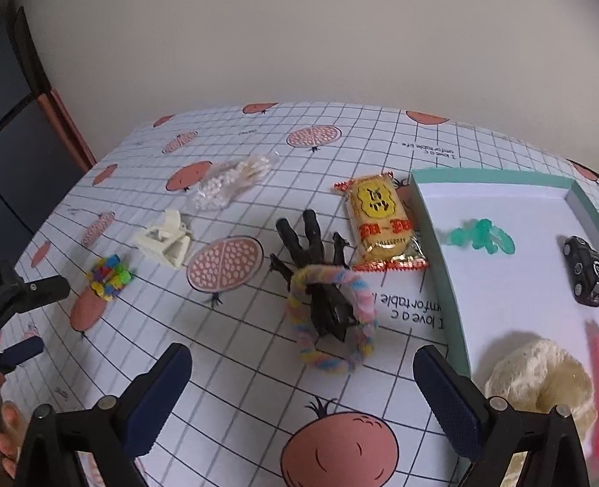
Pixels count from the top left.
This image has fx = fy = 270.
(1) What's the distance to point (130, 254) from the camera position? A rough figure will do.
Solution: Roughly 27 cm.
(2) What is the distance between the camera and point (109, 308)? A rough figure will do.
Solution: I'd say 22 cm.
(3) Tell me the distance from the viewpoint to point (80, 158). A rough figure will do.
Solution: Depth: 108 cm.
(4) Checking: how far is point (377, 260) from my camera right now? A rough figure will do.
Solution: 19 cm from the camera.
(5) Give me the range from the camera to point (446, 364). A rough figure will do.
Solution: Around 8 cm.
